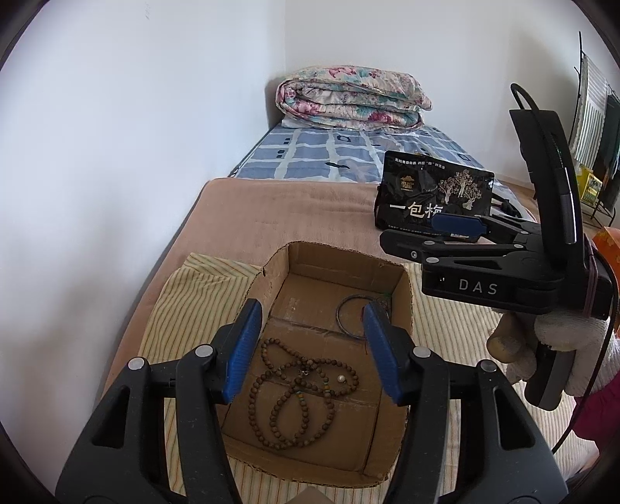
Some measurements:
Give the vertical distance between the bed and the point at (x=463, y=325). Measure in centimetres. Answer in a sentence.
Measured up from the bed, the point at (x=463, y=325) is at 1.7 centimeters.
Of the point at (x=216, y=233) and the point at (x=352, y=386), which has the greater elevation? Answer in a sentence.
Of the point at (x=216, y=233) and the point at (x=352, y=386), the point at (x=352, y=386) is higher.
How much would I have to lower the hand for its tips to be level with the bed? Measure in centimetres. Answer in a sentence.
The tool tip's height over the bed is 16.9 centimeters.
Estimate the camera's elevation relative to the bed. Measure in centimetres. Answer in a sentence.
The lens's height over the bed is 28.5 centimeters.
